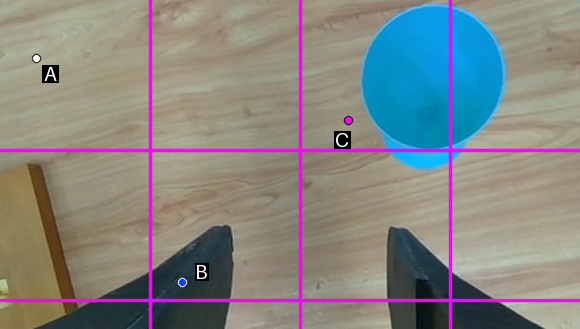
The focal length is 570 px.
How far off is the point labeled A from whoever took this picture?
approximately 0.560 m

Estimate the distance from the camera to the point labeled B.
approximately 0.105 m

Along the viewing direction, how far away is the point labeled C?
approximately 0.492 m

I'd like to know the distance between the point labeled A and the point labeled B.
approximately 0.522 m

